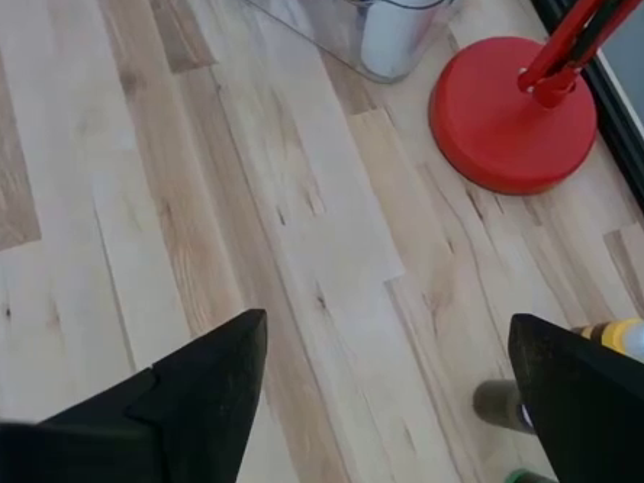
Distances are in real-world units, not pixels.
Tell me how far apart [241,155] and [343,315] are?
0.159 metres

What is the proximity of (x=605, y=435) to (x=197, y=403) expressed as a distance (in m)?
0.063

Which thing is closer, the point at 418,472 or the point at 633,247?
the point at 418,472

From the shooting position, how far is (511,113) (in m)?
0.396

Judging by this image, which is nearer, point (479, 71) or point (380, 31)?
point (380, 31)

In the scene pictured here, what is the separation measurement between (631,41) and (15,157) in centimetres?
183.7

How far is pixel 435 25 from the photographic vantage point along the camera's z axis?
451 mm

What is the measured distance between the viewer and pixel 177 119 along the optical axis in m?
0.410

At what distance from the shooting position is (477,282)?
1.259 ft

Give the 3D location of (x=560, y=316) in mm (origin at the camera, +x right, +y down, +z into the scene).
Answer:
(199, 63, 379)

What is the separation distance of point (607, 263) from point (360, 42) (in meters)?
0.291

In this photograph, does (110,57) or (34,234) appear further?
(110,57)

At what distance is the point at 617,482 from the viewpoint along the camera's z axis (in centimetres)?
6.8

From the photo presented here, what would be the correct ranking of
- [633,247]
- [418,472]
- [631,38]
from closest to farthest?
[418,472], [633,247], [631,38]

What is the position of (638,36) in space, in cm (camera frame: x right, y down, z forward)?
(108.3, -69.9, 154.6)

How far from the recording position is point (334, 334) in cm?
36.6

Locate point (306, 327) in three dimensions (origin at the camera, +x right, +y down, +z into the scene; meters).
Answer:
(-0.011, 0.067, 0.367)

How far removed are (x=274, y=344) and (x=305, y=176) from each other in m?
0.142

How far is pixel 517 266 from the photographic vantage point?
1.278 feet

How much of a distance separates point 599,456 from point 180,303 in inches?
13.10

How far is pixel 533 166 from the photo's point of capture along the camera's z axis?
0.386 m

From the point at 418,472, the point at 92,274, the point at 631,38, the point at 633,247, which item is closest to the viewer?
the point at 418,472

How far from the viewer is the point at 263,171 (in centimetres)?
40.1
